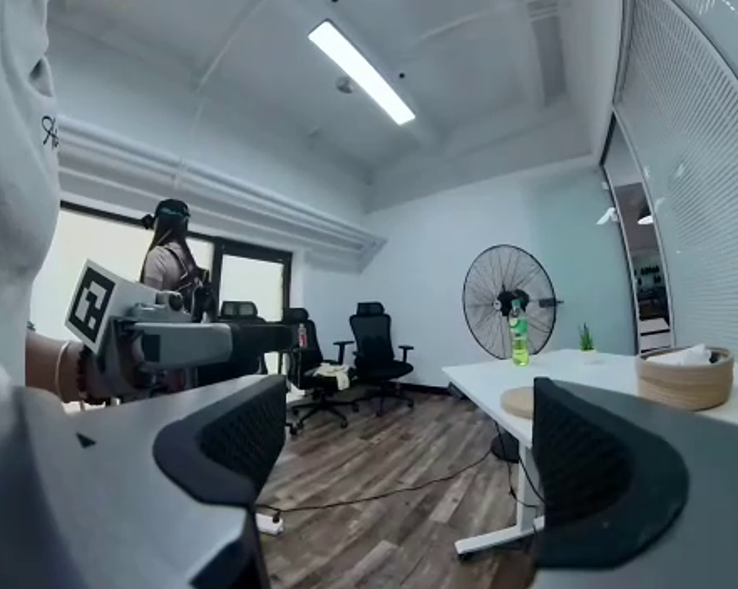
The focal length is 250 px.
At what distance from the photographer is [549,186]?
2078 millimetres

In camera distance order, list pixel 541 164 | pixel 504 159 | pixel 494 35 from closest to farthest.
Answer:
pixel 494 35 < pixel 541 164 < pixel 504 159

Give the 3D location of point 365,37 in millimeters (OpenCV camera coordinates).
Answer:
(-110, -2293, 1610)

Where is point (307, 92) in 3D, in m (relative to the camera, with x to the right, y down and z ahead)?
(-0.737, -2.130, 2.211)

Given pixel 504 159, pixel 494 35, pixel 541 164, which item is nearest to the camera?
pixel 494 35

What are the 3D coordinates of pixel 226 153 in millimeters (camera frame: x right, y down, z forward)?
(-1436, -1322, 2114)

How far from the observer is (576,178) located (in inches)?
74.66

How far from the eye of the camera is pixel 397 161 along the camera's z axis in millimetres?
3396

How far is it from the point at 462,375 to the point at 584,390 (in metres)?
0.832

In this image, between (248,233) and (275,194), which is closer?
(275,194)

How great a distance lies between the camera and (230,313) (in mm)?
2282

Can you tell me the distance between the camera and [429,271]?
2969 mm

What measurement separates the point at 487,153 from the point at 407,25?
1706mm

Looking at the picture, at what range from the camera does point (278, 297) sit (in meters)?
3.032

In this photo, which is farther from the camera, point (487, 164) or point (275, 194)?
point (487, 164)

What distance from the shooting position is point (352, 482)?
1409 millimetres

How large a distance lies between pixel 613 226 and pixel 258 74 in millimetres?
3860

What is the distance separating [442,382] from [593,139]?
10.176 feet

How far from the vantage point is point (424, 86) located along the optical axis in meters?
2.165

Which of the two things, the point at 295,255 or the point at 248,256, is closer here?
the point at 248,256

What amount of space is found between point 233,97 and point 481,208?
3.007m

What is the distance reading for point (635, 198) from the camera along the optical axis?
122.4 cm

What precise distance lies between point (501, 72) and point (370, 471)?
381.7cm
